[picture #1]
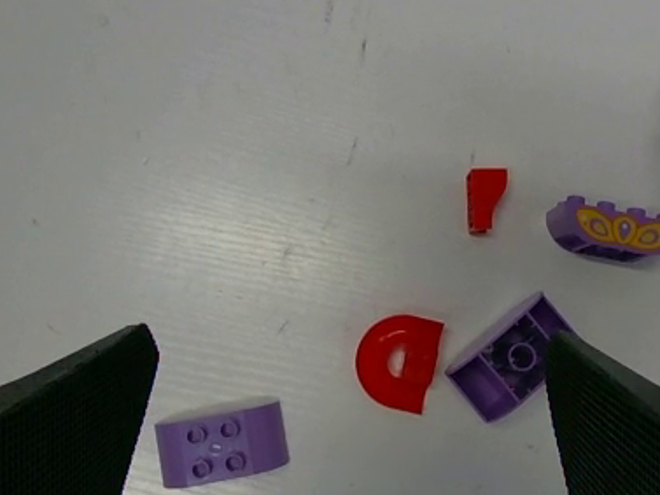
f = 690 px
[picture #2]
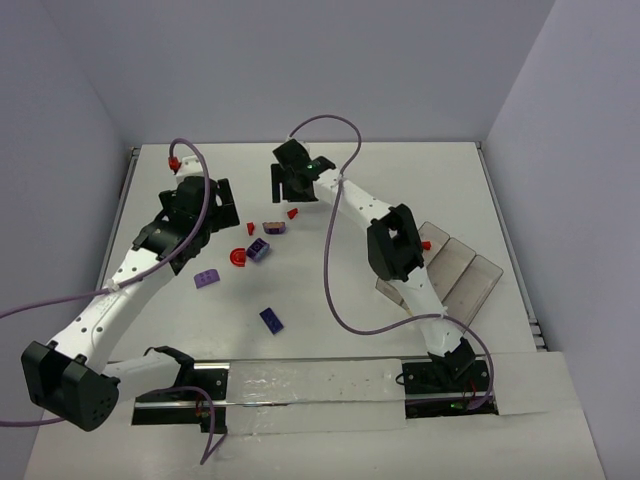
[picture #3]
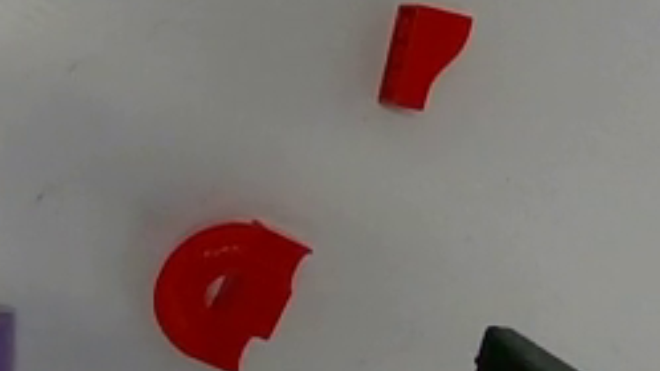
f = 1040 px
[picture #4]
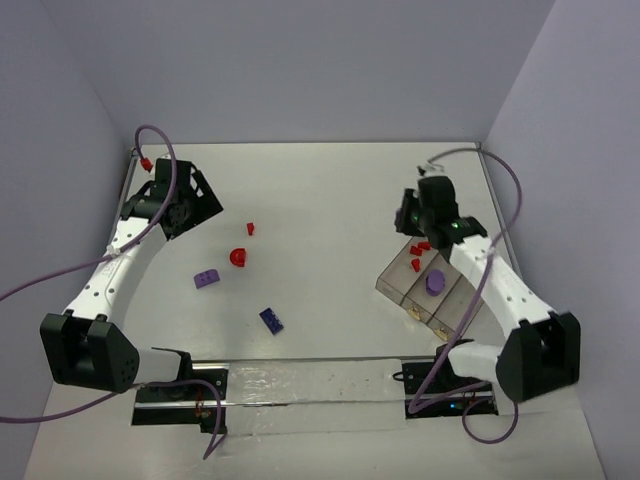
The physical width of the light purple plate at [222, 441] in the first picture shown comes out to 0.033 meters.
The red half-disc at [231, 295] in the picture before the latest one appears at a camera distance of 0.320 meters.
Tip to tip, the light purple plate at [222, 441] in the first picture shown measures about 0.061 meters.
